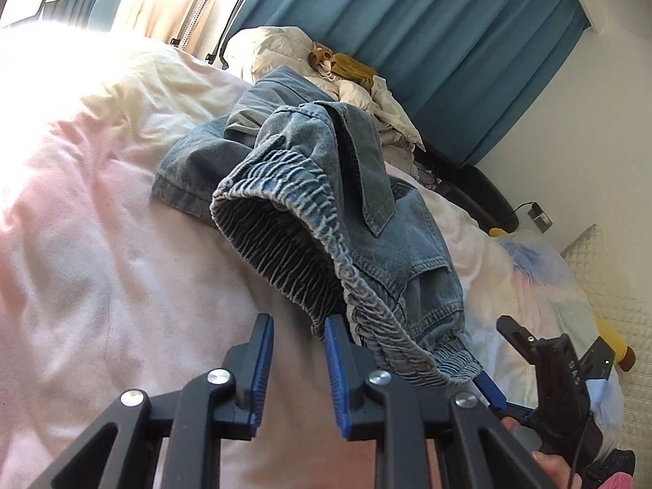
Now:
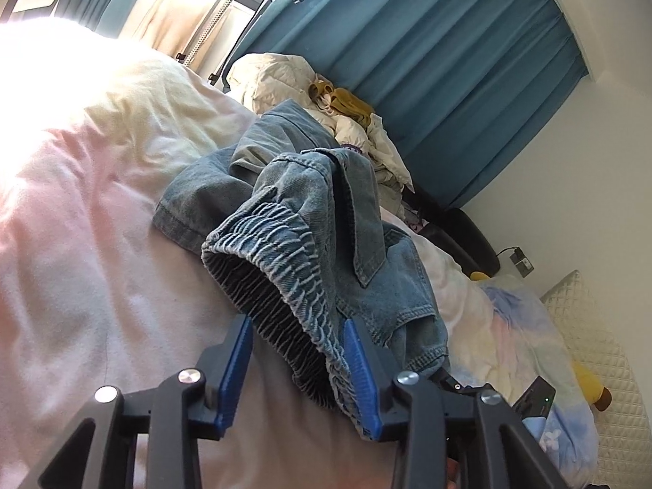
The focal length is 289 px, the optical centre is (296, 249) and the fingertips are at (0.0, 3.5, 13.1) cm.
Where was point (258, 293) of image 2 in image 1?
[267, 243]
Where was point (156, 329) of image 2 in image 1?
[157, 288]
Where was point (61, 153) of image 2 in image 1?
[59, 140]
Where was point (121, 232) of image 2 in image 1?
[121, 203]
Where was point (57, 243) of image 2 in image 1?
[59, 219]
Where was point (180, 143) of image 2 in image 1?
[176, 118]
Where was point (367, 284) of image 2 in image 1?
[379, 234]
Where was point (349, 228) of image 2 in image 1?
[354, 178]
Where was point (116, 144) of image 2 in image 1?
[112, 126]
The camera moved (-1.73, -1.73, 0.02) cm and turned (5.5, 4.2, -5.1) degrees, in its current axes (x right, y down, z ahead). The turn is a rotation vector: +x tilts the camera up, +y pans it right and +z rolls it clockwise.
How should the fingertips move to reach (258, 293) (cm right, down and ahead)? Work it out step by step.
Same point in image 1: (267, 243)
Lens distortion: small
Without the rotation = (267, 243) rotated by (-5.5, -4.2, 5.1) degrees = (245, 267)
Parallax in y = 267 - 293 = -26 px
Pixels from centre = 267 - 249 = 18 px
Depth = (focal length × move down - pixels from centre × move ahead) / parallax = (289 × (-1.73) - 18 × 0.02) / (-26) = (-499.97 - 0.36) / (-26) = -500.33 / (-26) = 19.2 cm
Right of the camera = (x - centre x) × depth / focal length = (258 - 296) × 19.2 / 289 = -2.5 cm
Down from the camera = (y - centre y) × depth / focal length = (293 - 249) × 19.2 / 289 = 2.9 cm
Offset = (right, down, depth) - fingertips = (-2.5, 2.9, 19.2) - (0.0, 3.5, 13.1) = (-2.5, -0.6, 6.1) cm
If I closed now, would that point be between the fingertips? no
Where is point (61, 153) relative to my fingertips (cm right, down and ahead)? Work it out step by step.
Same point in image 1: (59, 140)
Lens distortion: too large to triangulate
Estimated depth ≈ 16.0 cm
Right of the camera ≈ -18.4 cm
Down from the camera ≈ -7.5 cm
Offset = (right, down, depth) - fingertips = (-18.4, -7.5, 16.0) - (0.0, 3.5, 13.1) = (-18.4, -11.0, 2.9) cm
If I closed now, would that point be between the fingertips? no
